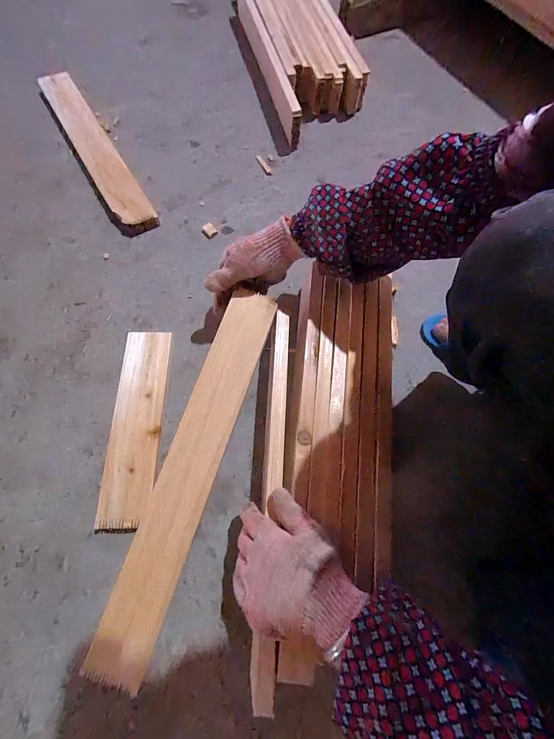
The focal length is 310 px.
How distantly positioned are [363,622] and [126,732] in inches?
12.65

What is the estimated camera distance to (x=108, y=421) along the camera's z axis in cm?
44.6

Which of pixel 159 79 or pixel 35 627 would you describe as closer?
pixel 35 627

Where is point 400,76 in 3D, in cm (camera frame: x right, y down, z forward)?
(29.8, -70.7, 74.1)

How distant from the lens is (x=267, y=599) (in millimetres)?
299

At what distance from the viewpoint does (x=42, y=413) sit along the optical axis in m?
0.45

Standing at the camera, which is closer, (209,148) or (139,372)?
(139,372)

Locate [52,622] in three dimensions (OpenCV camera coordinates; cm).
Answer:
(-26.5, 29.8, 36.1)

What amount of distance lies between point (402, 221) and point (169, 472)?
1.317ft

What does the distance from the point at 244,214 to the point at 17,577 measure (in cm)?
64.6

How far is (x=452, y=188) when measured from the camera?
0.29m

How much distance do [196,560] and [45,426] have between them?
28.5 centimetres

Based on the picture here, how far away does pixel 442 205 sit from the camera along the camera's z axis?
29.7 cm

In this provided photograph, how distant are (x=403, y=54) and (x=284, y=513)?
1.09 meters

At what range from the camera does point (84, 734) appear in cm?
33.3

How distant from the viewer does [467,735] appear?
20.6 centimetres

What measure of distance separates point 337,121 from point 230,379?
67.1 centimetres

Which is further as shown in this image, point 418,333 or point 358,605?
point 418,333

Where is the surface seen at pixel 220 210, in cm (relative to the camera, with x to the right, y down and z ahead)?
(-10.7, -30.2, 58.4)

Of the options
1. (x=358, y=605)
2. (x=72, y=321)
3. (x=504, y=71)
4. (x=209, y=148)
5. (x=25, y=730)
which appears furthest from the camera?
(x=504, y=71)

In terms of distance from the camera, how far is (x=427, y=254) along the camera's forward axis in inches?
14.07

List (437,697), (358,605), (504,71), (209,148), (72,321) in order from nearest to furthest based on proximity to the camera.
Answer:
(437,697) < (358,605) < (72,321) < (209,148) < (504,71)

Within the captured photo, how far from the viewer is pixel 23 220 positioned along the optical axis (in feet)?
1.78
